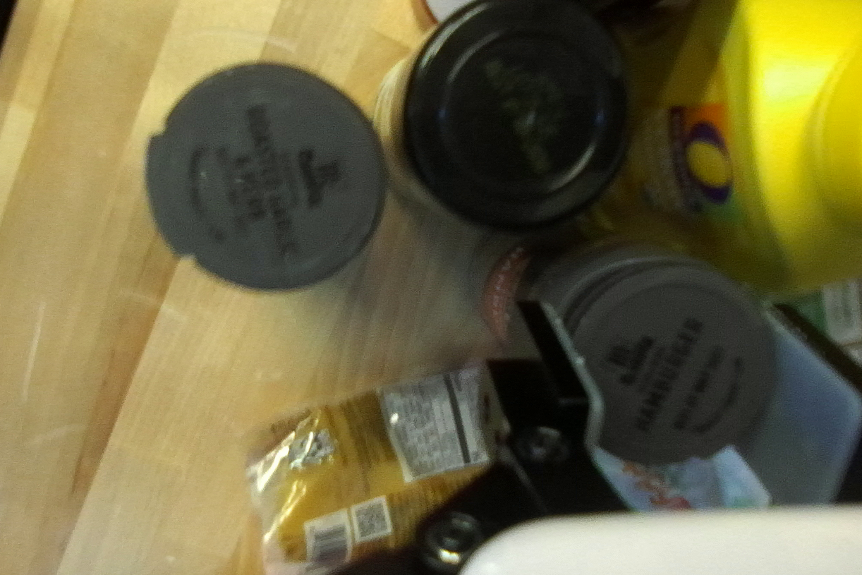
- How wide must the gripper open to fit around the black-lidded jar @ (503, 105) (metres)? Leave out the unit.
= 0.045
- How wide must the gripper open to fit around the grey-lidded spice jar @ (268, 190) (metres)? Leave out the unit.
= 0.041
